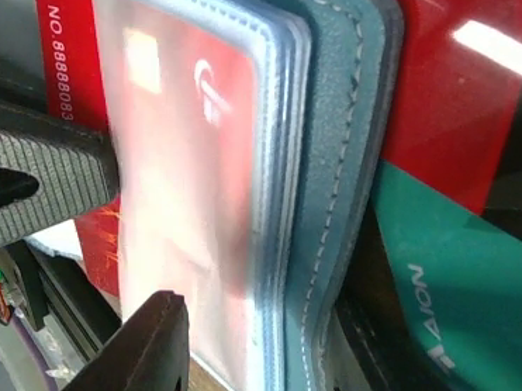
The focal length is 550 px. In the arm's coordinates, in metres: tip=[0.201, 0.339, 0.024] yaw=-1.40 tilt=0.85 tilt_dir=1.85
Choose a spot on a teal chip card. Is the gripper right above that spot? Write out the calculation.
Teal chip card: at (491, 337)
Going straight down, the gripper lands at: (261, 320)
Gap right in the image ≈ 0.032 m
Gap up in the image ≈ 0.018 m, ignoring height (the point only appears below the landing spot because of the viewpoint)
Image right, in the arm's axes = (cos(yaw), sin(yaw)) = (cos(-1.40), sin(-1.40)) = (0.170, -0.985)
Image up, in the arm's axes = (-sin(yaw), cos(yaw)) = (0.985, 0.170)
Move = gap right × image right + gap up × image up = 0.032 × (0.170, -0.985) + 0.018 × (0.985, 0.170) = (0.023, -0.028) m
New position = tip + move = (0.201, 0.339) + (0.023, -0.028) = (0.224, 0.311) m
Length of the move = √(0.023² + (-0.028)²) = 0.036 m
Lined up (within 0.02 m)? 0.036 ≥ 0.02, so no
